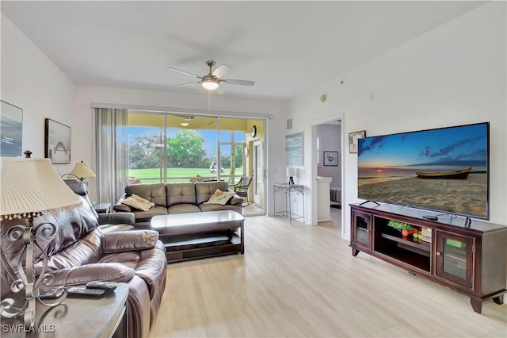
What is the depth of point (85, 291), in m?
1.221
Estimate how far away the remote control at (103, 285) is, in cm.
127.9
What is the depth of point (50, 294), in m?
1.192
